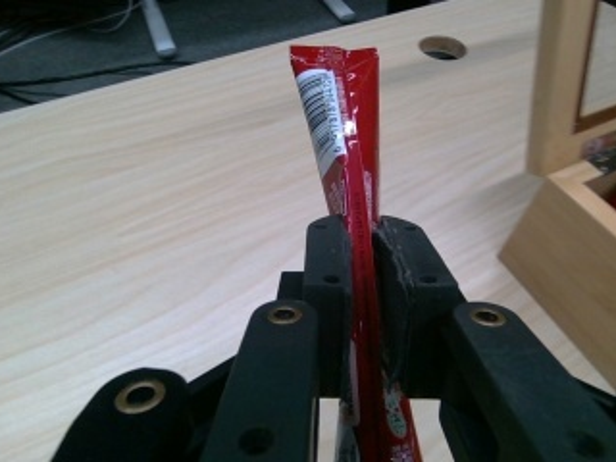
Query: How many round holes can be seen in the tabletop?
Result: There is one round hole in the tabletop.
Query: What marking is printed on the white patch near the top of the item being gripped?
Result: It has a barcode printed on it.
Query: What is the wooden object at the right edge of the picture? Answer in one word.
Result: Box
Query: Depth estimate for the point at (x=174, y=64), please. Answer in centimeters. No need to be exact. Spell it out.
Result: One hundred sixty-five centimetres
